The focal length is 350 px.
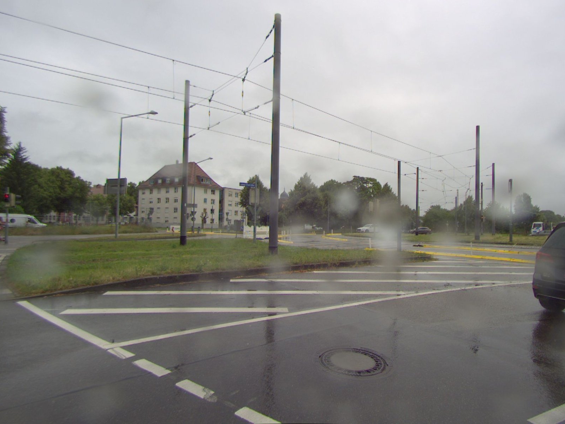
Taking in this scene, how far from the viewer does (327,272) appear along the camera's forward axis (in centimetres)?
900

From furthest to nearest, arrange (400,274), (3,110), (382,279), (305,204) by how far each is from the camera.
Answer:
(305,204)
(3,110)
(400,274)
(382,279)

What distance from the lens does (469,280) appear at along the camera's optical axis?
8191 mm

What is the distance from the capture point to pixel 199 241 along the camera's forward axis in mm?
20122

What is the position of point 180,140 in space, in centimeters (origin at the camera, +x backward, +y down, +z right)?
(-1919, -371, -549)

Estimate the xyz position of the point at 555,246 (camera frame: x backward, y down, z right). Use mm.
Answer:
(-4847, 481, 3949)

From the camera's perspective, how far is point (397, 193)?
13.4m

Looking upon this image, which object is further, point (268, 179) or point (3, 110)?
point (3, 110)

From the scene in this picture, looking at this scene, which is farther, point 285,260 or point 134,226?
point 134,226

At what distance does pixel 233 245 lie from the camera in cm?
1830

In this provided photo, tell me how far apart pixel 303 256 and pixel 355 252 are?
7.82 ft

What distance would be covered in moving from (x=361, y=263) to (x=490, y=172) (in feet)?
126

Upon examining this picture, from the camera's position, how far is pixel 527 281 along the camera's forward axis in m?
5.11

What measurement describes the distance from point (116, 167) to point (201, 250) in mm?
17746

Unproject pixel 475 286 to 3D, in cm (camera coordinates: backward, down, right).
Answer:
(-751, 158, 427)

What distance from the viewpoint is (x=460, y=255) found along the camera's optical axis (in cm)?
1342

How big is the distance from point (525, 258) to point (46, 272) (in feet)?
30.6

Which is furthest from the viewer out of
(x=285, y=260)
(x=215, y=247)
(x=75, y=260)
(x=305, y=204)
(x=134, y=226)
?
(x=305, y=204)

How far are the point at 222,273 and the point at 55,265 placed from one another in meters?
4.67

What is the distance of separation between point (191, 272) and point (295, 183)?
218 ft

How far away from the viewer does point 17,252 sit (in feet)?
44.7

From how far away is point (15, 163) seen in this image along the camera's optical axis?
8301 cm

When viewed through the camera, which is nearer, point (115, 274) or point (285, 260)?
point (115, 274)
